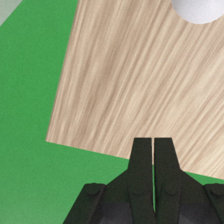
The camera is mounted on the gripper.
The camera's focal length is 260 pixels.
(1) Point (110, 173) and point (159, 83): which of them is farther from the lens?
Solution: point (110, 173)
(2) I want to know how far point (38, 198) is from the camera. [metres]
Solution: 1.83 m
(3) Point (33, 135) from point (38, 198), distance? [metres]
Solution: 0.61 m
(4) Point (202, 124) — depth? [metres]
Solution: 0.27 m
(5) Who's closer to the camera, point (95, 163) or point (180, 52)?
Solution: point (180, 52)
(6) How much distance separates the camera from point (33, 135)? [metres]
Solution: 1.42 m
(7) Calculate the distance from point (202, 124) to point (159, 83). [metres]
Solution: 0.07 m
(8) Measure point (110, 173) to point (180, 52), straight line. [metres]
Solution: 1.47 m
